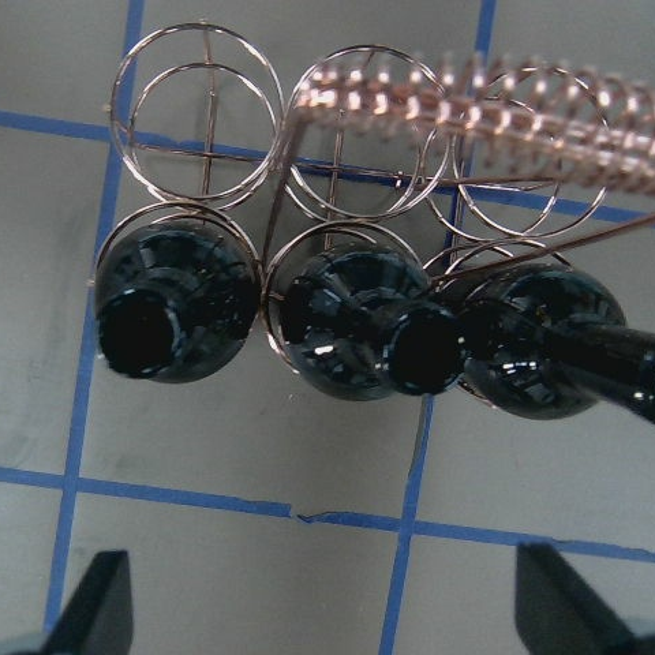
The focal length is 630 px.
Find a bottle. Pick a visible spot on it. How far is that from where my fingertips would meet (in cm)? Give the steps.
Where the fingertips would meet: pixel (319, 560), depth ≈ 16.0 cm
Bottle: pixel (176, 296), depth ≈ 18.4 cm
Forward = object depth - fingertip depth = 18.4 - 16.0 = 2.4 cm
Right of the fingertips ≈ -4.0 cm
Down from the fingertips ≈ -6.8 cm
Distance = √(forward² + right² + down²) = √(2.4² + (-4.0)² + (-6.8)²) = 8.2 cm
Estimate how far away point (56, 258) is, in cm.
42.7
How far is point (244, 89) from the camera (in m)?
0.425
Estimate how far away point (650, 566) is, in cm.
46.1
